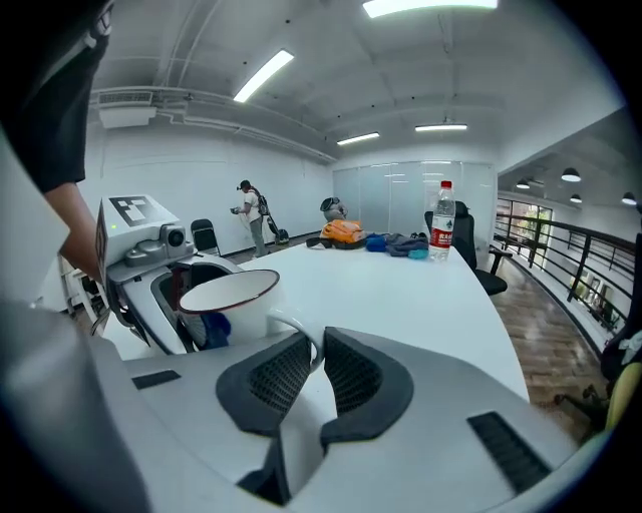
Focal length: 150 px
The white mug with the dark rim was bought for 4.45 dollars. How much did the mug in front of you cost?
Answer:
The mug cost 4.45 dollars.
Quick one: depth of the spot at pixel (287, 228)? Report lengths in feet. A rough figure will do. Tell me briefly.
Answer:
The depth of the spot at pixel (287, 228) is 16 ft.
Depth of the spot at pixel (236, 215) from the viewer? Report lengths in feet. A rough figure will do. Answer in a sentence.
Answer:
Seen from the camera, the spot at pixel (236, 215) lies at a depth of 11 ft.
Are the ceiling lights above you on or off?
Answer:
Switched on
How much depth separates the orange bag at (343, 231) from the spot at pixel (313, 136)? Report lengths in feet. A rough figure will do. Answer in a sentence.
Answer:
Relative to the camera, the spot at pixel (313, 136) is deeper than the orange bag at (343, 231) by 12 ft.
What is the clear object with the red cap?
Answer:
It is a plastic bottle with a red label.
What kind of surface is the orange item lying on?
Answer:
It is lying on a smooth white tabletop.
What's the distance to the spot at pixel (192, 175) from the camera position? Report lengths in feet. A rough figure will do. Answer in a sentence.
Answer:
As far as I can tell, the spot at pixel (192, 175) is 8 ft from the camera.
